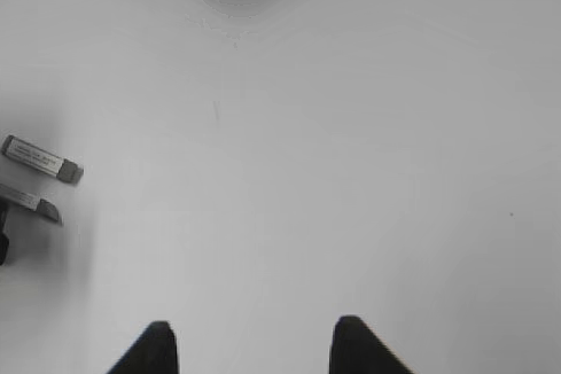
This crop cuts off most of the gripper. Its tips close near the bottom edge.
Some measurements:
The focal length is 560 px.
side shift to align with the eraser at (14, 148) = left by 174 millimeters
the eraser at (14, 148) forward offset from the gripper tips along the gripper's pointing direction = 322 millimeters
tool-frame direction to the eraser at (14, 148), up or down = down
